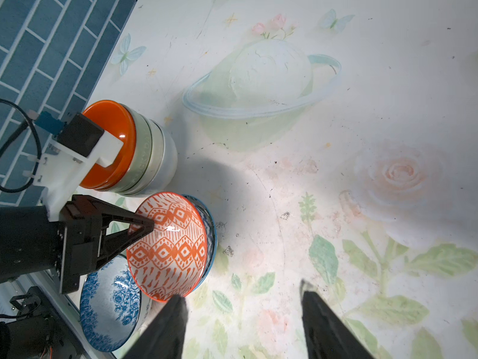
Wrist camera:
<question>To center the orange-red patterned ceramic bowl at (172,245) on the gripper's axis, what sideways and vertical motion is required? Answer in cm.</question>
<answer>left 9 cm and down 10 cm</answer>
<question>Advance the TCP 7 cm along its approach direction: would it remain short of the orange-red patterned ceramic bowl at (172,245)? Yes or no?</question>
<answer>yes</answer>
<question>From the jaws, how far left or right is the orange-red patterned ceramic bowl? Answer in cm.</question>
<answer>left 9 cm</answer>
